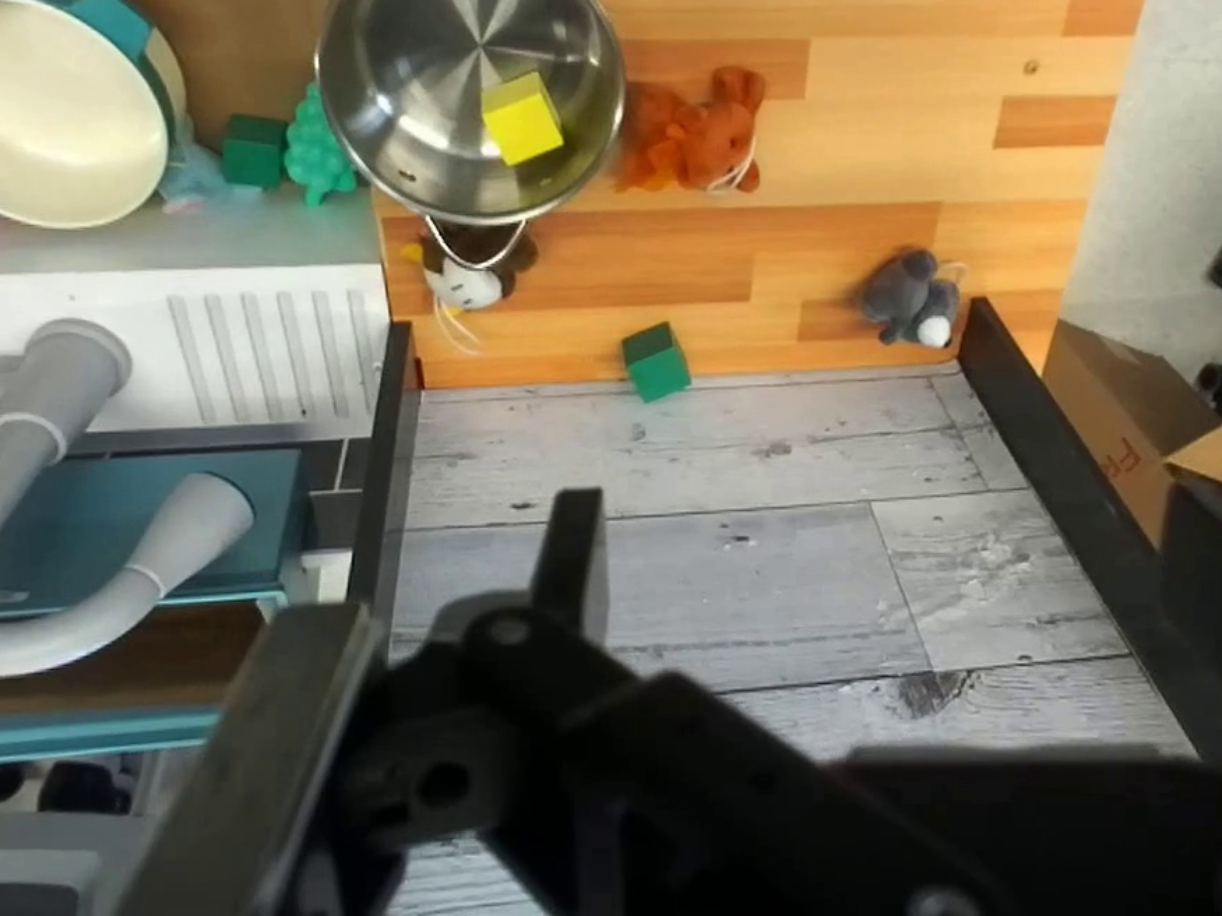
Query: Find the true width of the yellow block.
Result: about 0.035 m
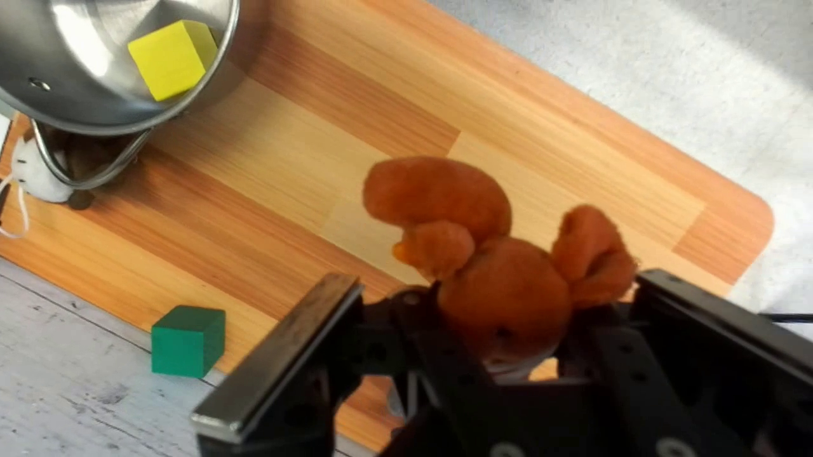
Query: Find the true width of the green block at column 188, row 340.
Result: about 0.042 m
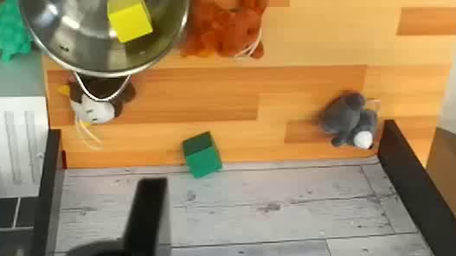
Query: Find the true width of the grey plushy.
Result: about 0.051 m
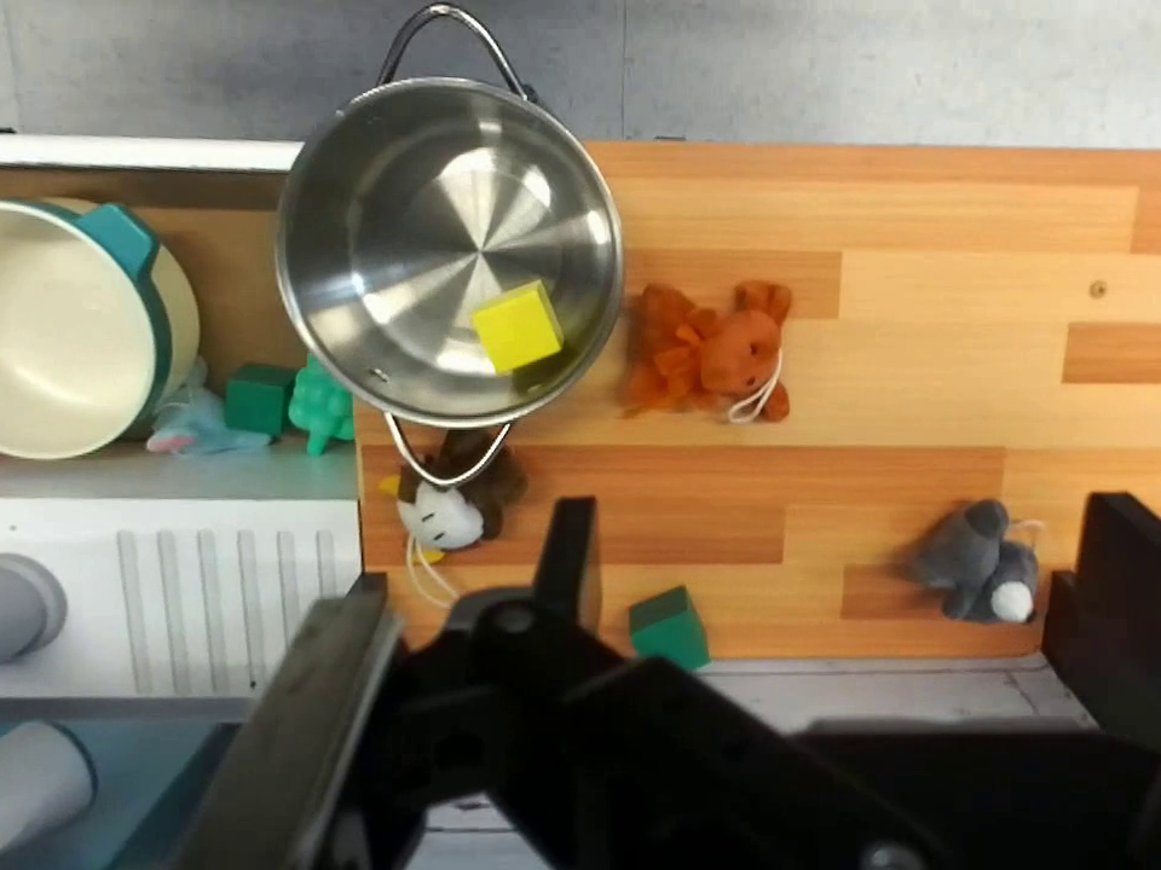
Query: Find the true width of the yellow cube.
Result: about 0.034 m
